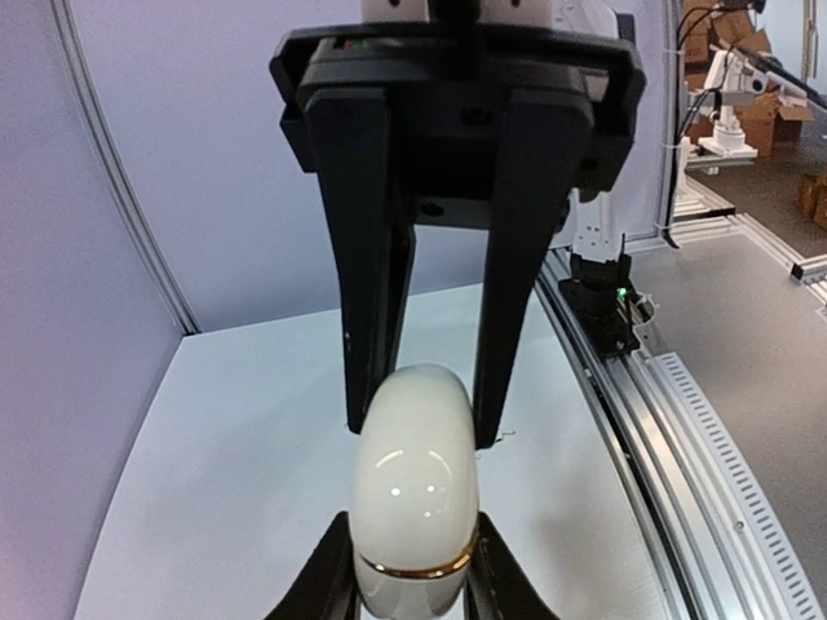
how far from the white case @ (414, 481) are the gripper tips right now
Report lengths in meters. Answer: Around 0.036 m.
